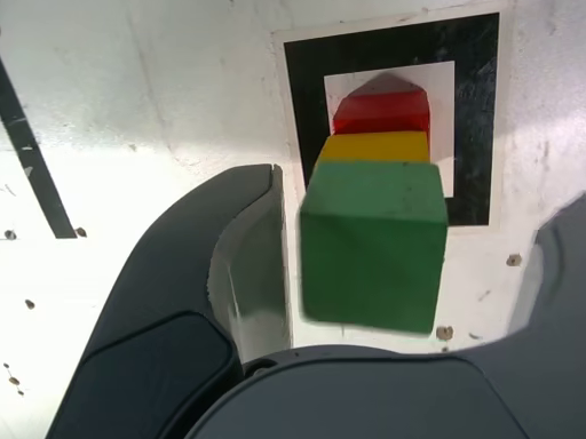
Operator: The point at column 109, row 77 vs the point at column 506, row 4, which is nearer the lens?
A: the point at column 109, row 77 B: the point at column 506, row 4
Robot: B: the point at column 506, row 4
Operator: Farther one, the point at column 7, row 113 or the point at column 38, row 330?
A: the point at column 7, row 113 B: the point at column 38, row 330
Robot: B: the point at column 38, row 330
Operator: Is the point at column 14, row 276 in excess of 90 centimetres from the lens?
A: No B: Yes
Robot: A: No
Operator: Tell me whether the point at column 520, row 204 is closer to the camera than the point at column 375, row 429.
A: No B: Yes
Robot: A: No
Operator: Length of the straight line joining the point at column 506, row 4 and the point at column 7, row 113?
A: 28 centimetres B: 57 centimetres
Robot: A: 28 centimetres
